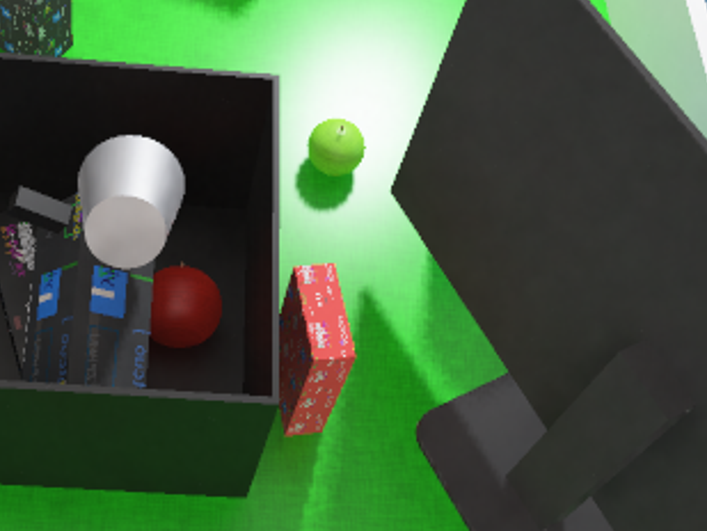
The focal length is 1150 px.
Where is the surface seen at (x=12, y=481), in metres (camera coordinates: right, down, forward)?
(-0.293, 0.186, 0.978)

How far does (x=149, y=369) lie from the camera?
105.8 cm

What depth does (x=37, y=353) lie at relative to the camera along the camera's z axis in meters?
0.945

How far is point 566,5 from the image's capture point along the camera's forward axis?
0.779m

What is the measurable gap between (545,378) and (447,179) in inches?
7.34

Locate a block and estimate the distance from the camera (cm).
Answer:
(40, 209), 93.0 cm

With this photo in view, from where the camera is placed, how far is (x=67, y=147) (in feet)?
3.450

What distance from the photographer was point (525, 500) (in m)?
1.054

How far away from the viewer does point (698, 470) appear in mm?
858

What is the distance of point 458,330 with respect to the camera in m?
1.143

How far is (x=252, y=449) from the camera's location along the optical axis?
0.915 meters

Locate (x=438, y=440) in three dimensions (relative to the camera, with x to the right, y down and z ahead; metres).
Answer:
(0.075, 0.158, 1.073)

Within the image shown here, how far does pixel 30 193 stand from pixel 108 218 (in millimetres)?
117
